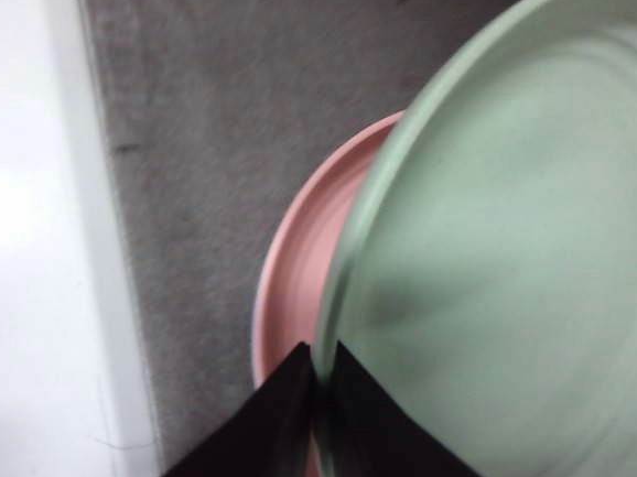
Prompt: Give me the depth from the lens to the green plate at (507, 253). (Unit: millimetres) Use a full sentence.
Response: The estimated depth of the green plate at (507, 253) from the camera is 150 mm.

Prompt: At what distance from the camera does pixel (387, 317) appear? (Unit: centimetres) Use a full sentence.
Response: The distance from the camera to pixel (387, 317) is 13 cm.

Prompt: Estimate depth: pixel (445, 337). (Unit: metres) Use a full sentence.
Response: The estimated depth of pixel (445, 337) from the camera is 0.15 m.

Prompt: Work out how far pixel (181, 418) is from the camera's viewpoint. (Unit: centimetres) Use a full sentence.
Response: The distance between the lens and pixel (181, 418) is 21 cm.

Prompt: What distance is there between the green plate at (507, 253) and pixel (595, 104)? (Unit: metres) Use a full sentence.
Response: As the crow flies, the green plate at (507, 253) to pixel (595, 104) is 0.05 m.

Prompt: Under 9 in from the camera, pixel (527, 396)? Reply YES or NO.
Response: YES.

